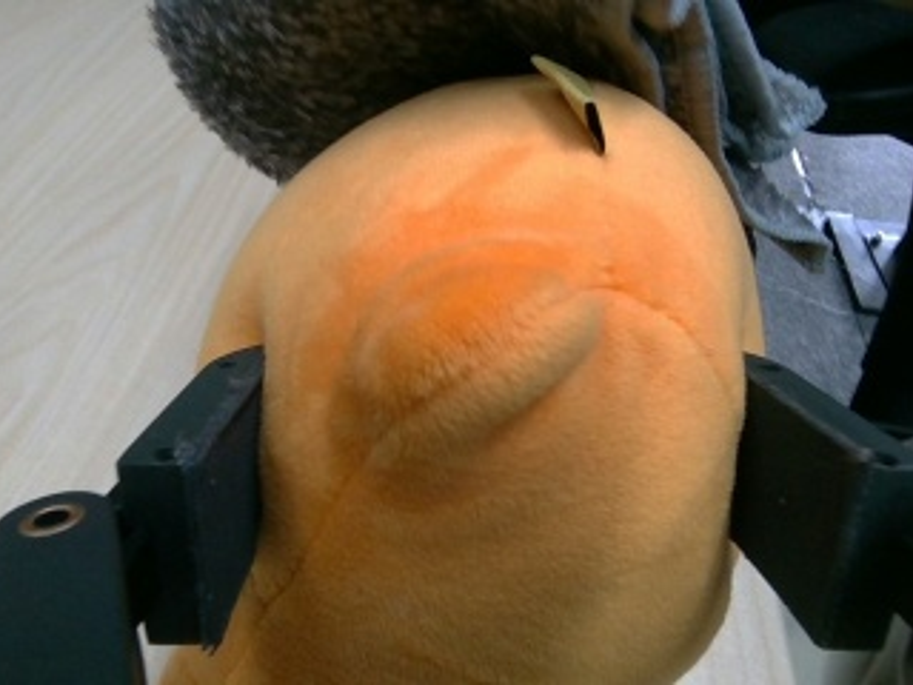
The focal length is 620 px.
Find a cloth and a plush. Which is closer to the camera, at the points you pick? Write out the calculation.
Cloth: at (292, 67), depth ≈ 12.7 cm
Plush: at (489, 286), depth ≈ 6.8 cm
Depths: 6.8 < 12.7
Closer: plush
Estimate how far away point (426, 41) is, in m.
0.117
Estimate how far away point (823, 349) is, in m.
1.089
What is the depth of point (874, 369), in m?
0.417
